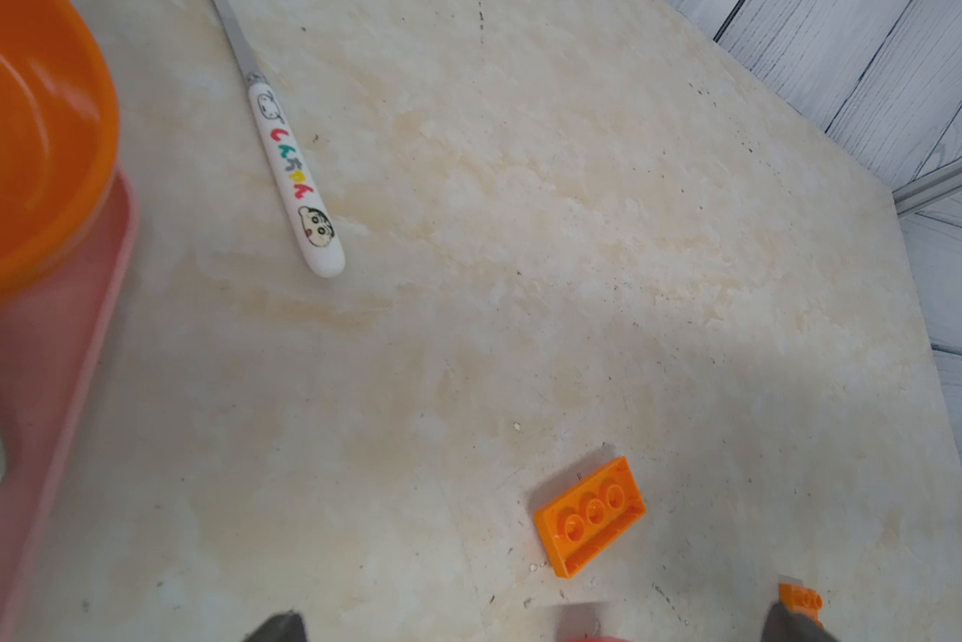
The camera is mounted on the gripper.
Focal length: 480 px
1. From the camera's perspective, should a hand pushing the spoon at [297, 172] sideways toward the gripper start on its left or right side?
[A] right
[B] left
B
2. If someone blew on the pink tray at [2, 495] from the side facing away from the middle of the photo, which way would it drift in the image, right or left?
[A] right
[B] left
A
